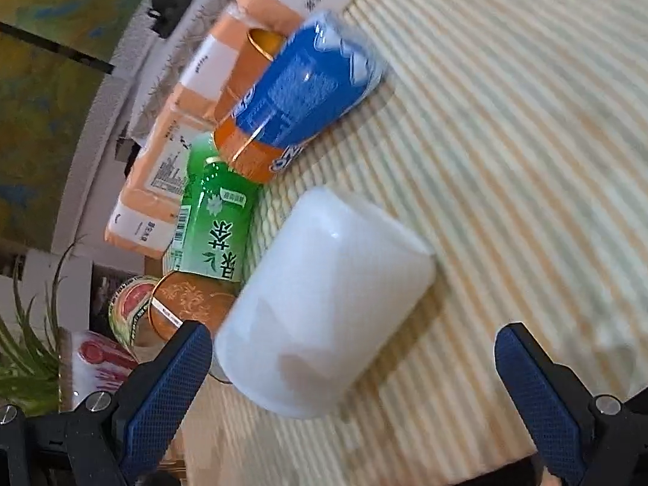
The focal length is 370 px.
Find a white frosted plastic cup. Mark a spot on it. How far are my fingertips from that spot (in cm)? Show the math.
Where the fingertips would meet: pixel (355, 323), depth ≈ 12.9 cm
White frosted plastic cup: pixel (344, 271), depth ≈ 15.0 cm
Ahead = object depth - fingertip depth = 15.0 - 12.9 = 2.1 cm
Right of the fingertips ≈ -0.4 cm
Down from the fingertips ≈ -1.6 cm
Straight-line distance = sqrt(ahead^2 + right^2 + down^2) = sqrt(2.1^2 + (-0.4)^2 + (-1.6)^2) = 2.7 cm
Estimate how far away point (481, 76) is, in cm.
19.3
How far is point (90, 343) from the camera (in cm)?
38.4
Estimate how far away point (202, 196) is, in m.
0.275
